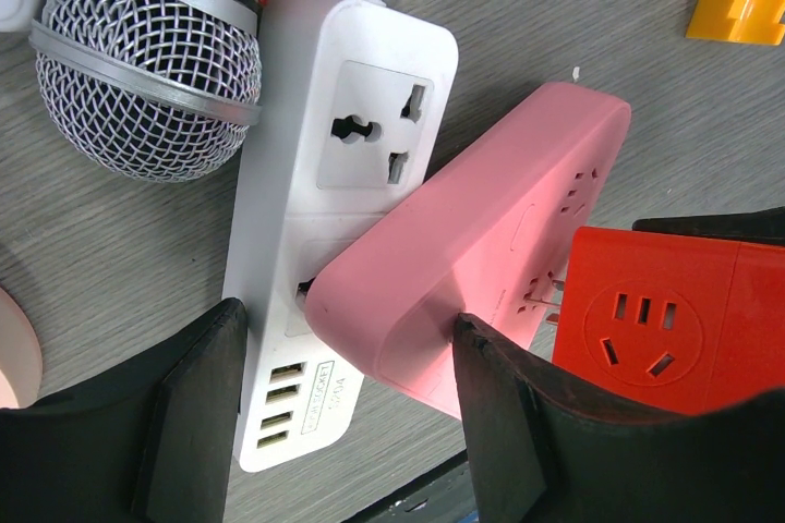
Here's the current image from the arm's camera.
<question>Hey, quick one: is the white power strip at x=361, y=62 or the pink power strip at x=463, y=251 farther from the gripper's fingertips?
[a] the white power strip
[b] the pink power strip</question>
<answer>a</answer>
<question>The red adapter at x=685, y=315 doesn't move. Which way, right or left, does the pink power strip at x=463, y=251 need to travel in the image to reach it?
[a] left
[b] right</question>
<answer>b</answer>
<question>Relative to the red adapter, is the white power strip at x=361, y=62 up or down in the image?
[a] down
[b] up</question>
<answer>b</answer>
